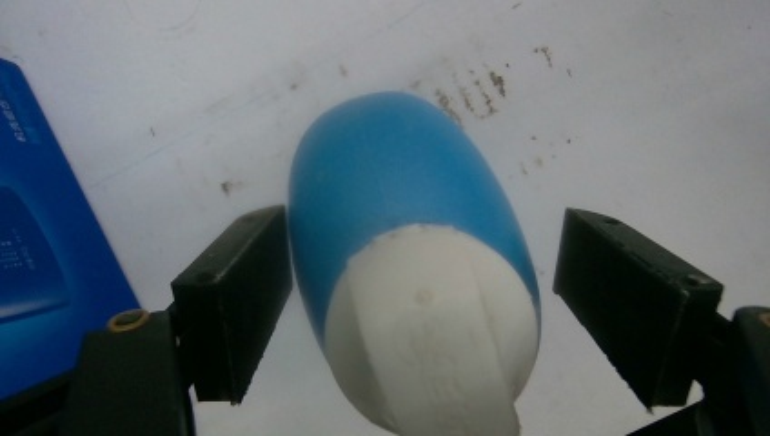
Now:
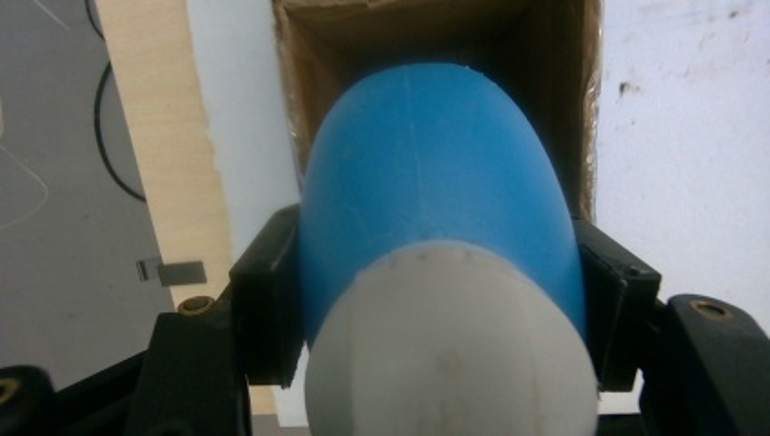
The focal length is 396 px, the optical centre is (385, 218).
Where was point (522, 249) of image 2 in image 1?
moved
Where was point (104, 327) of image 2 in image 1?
out of view
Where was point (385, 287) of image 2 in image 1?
moved
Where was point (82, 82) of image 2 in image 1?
out of view
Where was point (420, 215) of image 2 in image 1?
moved
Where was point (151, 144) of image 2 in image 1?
out of view
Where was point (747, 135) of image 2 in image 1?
hidden
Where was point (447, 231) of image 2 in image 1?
moved
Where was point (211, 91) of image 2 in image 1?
out of view
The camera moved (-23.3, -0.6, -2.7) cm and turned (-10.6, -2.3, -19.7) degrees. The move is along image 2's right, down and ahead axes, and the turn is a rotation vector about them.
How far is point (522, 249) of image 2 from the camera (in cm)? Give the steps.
Match in image 1: it moved, so can't triangulate
Depth ≈ 6.9 cm
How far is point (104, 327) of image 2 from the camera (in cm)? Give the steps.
Match in image 1: out of view, so can't triangulate
Depth ≈ 117.0 cm
